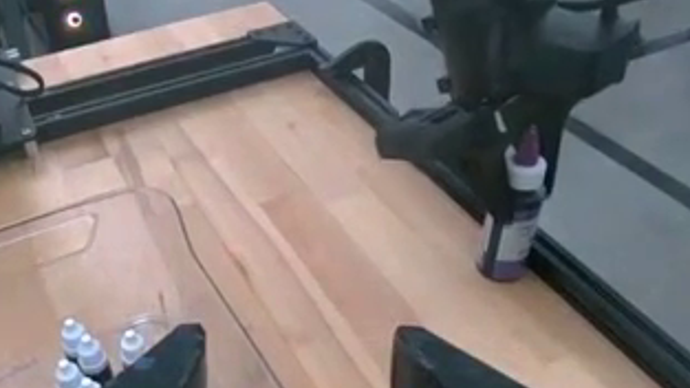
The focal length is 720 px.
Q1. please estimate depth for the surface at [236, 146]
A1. 69.0 cm

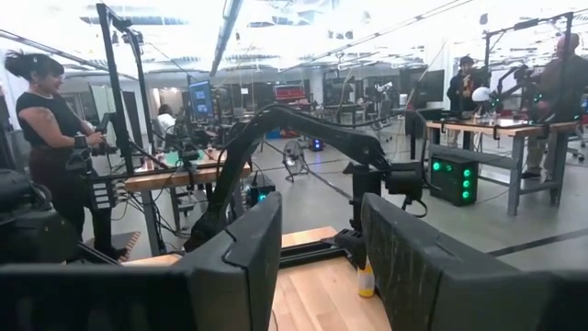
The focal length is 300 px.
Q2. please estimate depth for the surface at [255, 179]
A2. 323.9 cm

